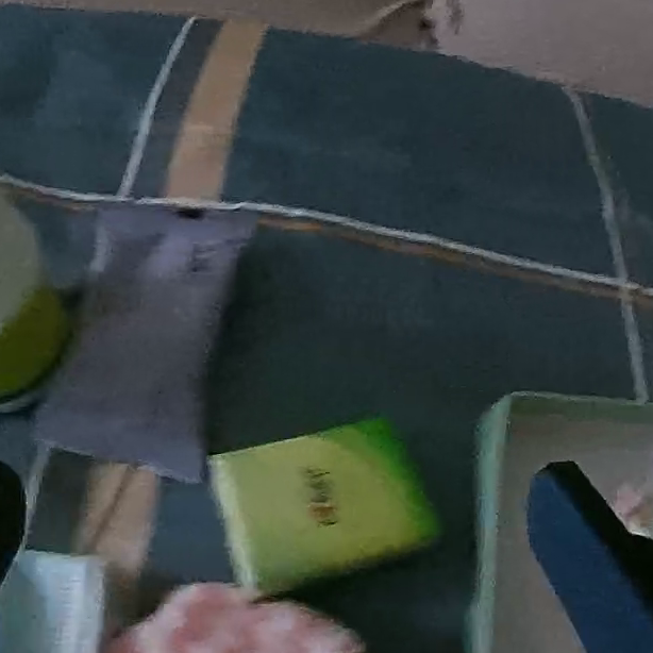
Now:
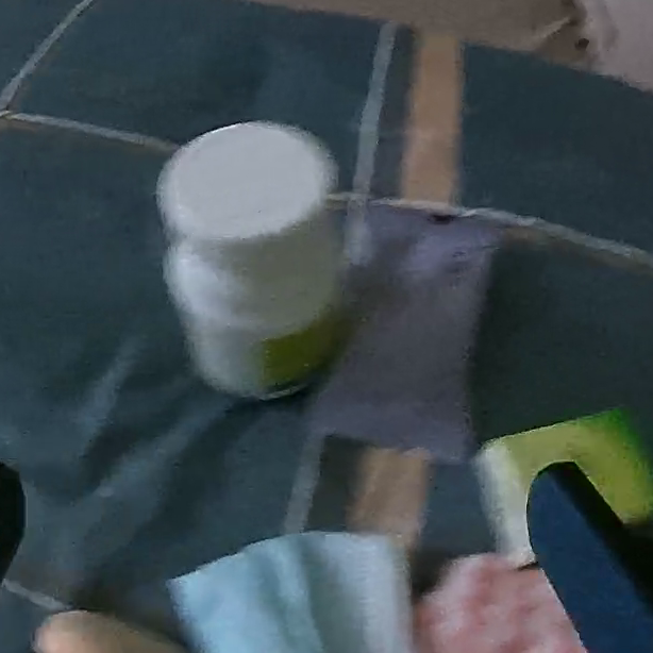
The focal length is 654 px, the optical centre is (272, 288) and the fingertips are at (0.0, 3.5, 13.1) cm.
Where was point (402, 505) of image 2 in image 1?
[127, 525]
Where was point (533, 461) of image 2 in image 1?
[264, 479]
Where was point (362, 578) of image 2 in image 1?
[62, 602]
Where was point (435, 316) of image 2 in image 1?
[167, 320]
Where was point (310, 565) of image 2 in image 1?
[12, 586]
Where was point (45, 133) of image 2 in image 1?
out of view
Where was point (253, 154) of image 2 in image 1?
out of view
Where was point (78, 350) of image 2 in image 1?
out of view
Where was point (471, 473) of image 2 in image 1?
[204, 491]
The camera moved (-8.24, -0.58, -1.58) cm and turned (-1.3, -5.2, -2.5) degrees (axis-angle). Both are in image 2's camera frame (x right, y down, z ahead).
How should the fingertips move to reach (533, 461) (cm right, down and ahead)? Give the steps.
Same point in image 1: (264, 479)
Lens distortion: too large to triangulate
Depth by eye ≈ 21.8 cm
Right of the camera ≈ 9.5 cm
Down from the camera ≈ 6.3 cm
From the fingertips = (right, down, depth) - fingertips = (9.5, 6.3, 21.8) - (0.0, 3.5, 13.1) = (9.5, 2.8, 8.7) cm
Would closing now pinch that exact spot? no
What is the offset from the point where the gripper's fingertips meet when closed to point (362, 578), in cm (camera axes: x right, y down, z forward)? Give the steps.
Same point in image 1: (62, 602)
Lens distortion: too large to triangulate
Depth by eye ≈ 19.9 cm
Right of the camera ≈ 3.0 cm
Down from the camera ≈ 9.5 cm
From the fingertips = (right, down, depth) - fingertips = (3.0, 9.5, 19.9) - (0.0, 3.5, 13.1) = (3.0, 6.0, 6.8) cm
Would closing now pinch that exact spot? no
